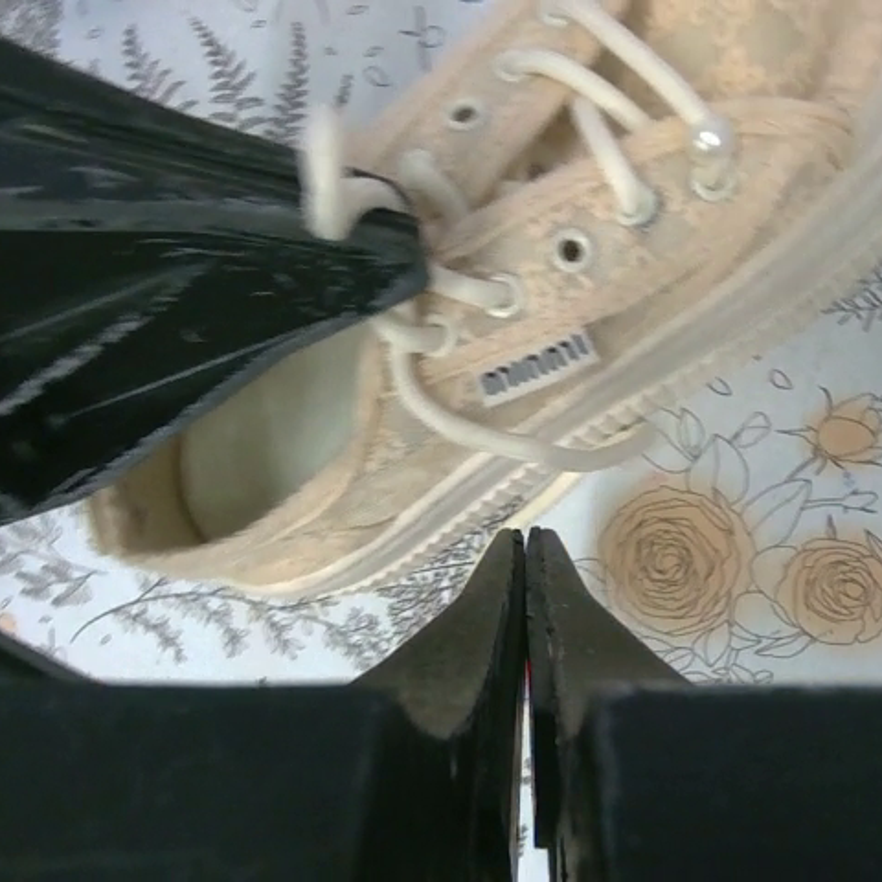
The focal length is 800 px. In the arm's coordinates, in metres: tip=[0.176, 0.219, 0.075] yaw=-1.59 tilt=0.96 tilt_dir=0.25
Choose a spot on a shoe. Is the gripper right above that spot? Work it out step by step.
Shoe: at (662, 239)
Where the gripper would land: (622, 525)
Offset right in the picture ≈ 0.023 m
Offset up in the picture ≈ 0.059 m
Picture right, in the arm's axes = (cos(yaw), sin(yaw)) = (cos(-1.59), sin(-1.59)) = (-0.019, -1.000)
Picture up, in the arm's axes = (-sin(yaw), cos(yaw)) = (1.000, -0.019)
Move = offset right · picture right + offset up · picture up = 0.023 · (-0.019, -1.000) + 0.059 · (1.000, -0.019) = (0.059, -0.024) m
New position = tip + move = (0.176, 0.219) + (0.059, -0.024) = (0.235, 0.195) m
Length of the move = √(0.059² + (-0.024)²) = 0.064 m
Lined up (within 0.02 m)? 0.064 ≥ 0.02, so no
